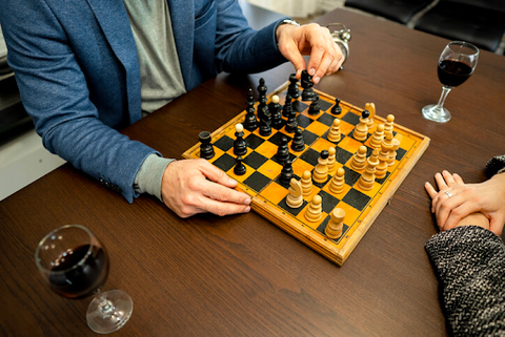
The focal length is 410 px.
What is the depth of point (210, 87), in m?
1.017
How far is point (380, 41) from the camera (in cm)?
119.0
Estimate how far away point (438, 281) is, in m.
0.646
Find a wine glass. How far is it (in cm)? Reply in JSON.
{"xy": [82, 275], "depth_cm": 52.6}
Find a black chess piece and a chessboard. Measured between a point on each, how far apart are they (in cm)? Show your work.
Black chess piece: at (250, 112), depth ≈ 88.6 cm
Chessboard: at (309, 160), depth ≈ 82.3 cm
Difference in the image plane ≈ 15.6 cm
Depth difference = 88.6 - 82.3 = 6.3 cm
Straight-line distance = √(difference in the image plane² + depth difference²) = √(15.6² + 6.3²) = 16.8 cm
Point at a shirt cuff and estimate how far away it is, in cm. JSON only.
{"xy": [152, 175], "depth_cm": 74.5}
